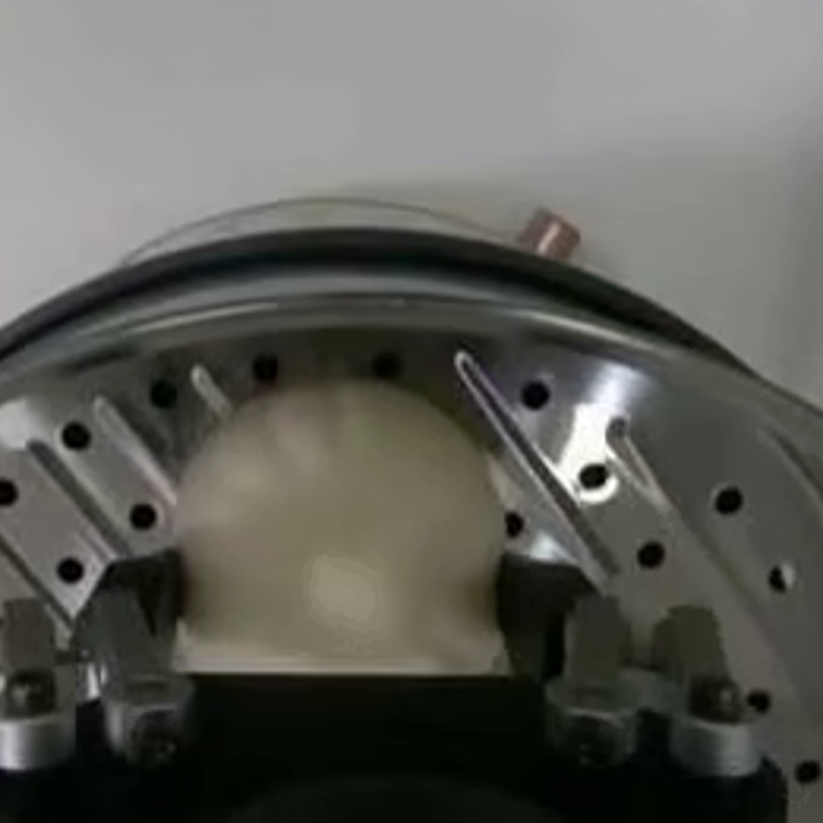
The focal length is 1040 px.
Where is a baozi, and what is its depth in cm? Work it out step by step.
Location: (335, 521)
Endpoints: (175, 526), (502, 526)
Size in pixels = 502 - 175 = 327 px
True size ~ 7.4 cm
Depth = focal length * true size / size in pixels = 1040 * 7.4 / 327 = 23.5 cm
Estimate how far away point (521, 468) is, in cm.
24.6
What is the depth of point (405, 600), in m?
0.220
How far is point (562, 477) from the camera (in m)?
0.246
